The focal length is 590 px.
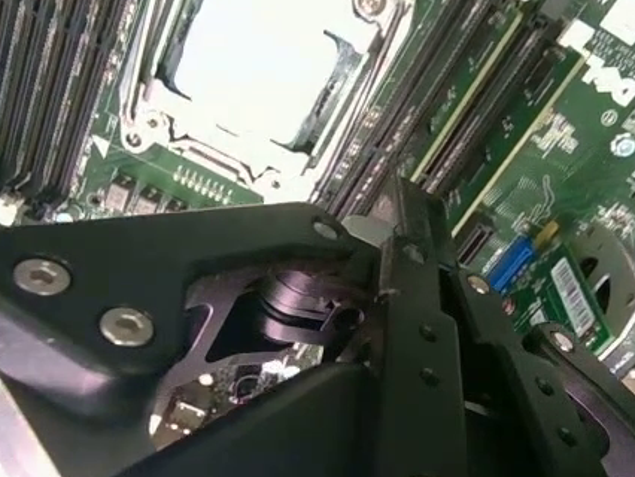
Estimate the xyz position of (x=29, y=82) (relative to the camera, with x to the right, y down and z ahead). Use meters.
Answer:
(-0.095, -0.052, 0.203)

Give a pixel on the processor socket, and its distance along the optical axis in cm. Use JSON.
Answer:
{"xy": [266, 39], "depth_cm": 18.4}

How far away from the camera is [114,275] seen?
3.19 inches

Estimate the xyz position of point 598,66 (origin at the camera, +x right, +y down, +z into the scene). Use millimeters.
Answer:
(90, -55, 182)

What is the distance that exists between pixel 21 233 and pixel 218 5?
0.403ft

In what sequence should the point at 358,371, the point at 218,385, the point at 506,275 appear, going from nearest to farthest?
the point at 358,371 → the point at 506,275 → the point at 218,385

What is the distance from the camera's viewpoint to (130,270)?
8.3 centimetres

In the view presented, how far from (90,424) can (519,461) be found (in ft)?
0.186

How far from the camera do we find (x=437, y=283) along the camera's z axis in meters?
0.117

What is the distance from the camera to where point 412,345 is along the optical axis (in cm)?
8.9

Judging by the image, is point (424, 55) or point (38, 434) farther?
point (424, 55)

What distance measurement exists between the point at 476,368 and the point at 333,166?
0.117 meters

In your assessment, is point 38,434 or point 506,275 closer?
point 38,434

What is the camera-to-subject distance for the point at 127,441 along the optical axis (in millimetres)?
71

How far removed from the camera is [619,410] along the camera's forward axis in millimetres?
103

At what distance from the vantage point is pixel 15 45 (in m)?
0.203

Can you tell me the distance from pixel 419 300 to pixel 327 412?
3.4 centimetres

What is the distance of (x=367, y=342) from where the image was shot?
3.81 inches
